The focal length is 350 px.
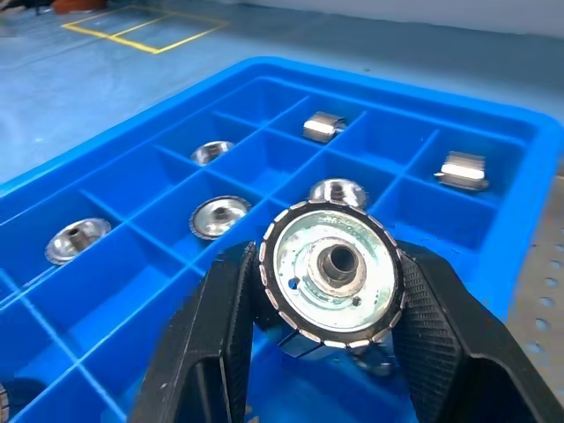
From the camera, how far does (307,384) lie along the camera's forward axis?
0.150m

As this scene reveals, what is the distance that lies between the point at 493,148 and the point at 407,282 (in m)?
0.168

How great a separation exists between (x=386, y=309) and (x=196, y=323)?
1.63 inches

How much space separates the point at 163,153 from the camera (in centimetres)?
23.6

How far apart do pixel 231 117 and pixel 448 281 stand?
0.718 feet

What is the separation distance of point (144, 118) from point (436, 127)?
0.621 feet

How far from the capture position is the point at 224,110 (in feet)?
0.895

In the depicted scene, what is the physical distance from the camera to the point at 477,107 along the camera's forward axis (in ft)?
0.675

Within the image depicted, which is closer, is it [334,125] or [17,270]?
[17,270]

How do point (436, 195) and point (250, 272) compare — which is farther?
point (436, 195)

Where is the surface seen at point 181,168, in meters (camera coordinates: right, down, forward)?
(-0.064, -0.028, 0.234)

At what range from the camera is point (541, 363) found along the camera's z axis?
154 millimetres

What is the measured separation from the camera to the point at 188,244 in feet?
0.699

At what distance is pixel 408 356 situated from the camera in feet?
0.248

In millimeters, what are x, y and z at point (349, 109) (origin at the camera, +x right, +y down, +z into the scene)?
(53, -74, 253)

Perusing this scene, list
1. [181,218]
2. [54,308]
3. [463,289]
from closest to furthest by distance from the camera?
[463,289] → [54,308] → [181,218]

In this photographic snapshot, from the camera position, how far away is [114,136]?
0.708ft

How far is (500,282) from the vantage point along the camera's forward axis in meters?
0.125

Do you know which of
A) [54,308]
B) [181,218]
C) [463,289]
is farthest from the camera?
[181,218]

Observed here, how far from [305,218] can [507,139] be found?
0.171 meters

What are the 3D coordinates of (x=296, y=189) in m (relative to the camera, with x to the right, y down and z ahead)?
(0.012, -0.013, 0.208)

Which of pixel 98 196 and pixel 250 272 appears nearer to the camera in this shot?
pixel 250 272

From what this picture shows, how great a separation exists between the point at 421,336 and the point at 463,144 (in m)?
0.180
